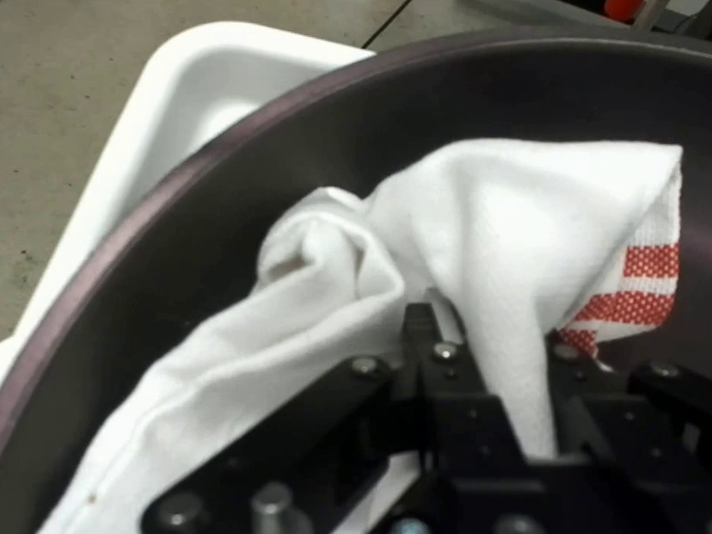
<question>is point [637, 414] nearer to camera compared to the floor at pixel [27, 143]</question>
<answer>Yes.</answer>
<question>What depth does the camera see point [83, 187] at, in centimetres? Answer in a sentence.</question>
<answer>Point [83, 187] is at a depth of 108.2cm.</answer>
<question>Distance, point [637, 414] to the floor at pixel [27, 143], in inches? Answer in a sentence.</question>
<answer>The real-world distance between point [637, 414] and the floor at pixel [27, 143] is approximately 49.2in.</answer>
